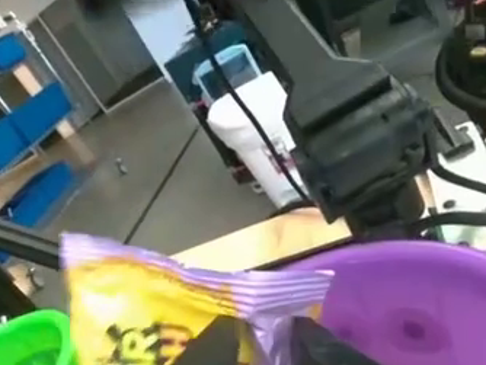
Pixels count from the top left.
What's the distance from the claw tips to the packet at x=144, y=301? about 0.030 m
